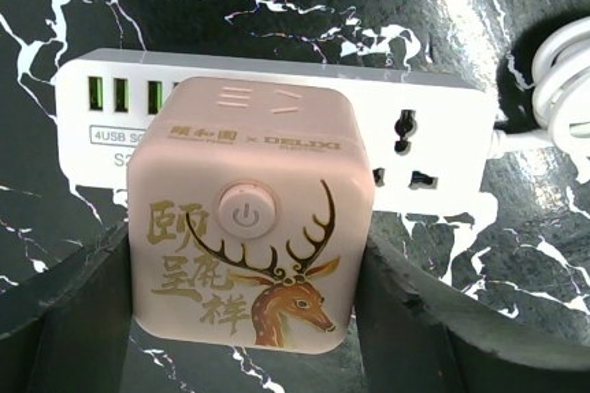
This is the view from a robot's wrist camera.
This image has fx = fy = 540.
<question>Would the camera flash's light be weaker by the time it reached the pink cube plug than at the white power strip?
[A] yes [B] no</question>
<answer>B</answer>
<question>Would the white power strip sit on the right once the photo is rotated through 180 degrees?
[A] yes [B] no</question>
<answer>B</answer>
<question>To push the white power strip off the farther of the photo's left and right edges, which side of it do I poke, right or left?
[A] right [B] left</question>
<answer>A</answer>
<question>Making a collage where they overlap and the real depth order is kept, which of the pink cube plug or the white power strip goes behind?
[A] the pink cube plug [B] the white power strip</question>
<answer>B</answer>
